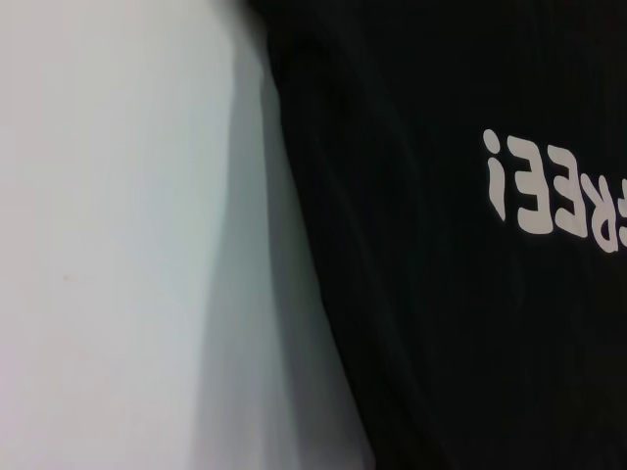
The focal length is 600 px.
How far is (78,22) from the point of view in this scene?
0.601ft

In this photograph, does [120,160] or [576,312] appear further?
[576,312]

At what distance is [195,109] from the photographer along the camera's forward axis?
0.665 ft

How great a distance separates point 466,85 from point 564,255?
10.5cm

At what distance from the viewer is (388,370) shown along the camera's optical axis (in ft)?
0.678

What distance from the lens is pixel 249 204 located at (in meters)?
0.208

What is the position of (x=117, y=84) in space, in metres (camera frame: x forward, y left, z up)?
(0.186, 0.059, 0.048)

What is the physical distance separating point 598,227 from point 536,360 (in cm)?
11.2

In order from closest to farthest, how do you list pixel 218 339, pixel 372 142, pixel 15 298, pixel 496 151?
1. pixel 15 298
2. pixel 218 339
3. pixel 372 142
4. pixel 496 151

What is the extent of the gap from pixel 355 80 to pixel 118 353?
0.133m

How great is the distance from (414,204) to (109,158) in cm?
12.5

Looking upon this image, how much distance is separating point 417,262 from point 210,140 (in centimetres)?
9.7

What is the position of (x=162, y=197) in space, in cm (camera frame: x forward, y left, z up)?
(18.7, 4.5, 1.3)

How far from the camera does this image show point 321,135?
0.721 feet

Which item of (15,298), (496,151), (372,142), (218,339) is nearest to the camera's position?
(15,298)

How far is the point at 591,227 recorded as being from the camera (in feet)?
1.135

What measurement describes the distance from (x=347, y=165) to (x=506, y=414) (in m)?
0.131

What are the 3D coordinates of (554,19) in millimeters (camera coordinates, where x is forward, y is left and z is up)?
(386, -159, 141)

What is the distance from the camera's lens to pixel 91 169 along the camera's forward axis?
0.175 metres

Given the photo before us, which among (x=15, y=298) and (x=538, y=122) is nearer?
(x=15, y=298)

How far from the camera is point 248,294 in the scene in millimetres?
199

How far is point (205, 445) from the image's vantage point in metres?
0.178

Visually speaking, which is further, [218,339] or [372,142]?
[372,142]
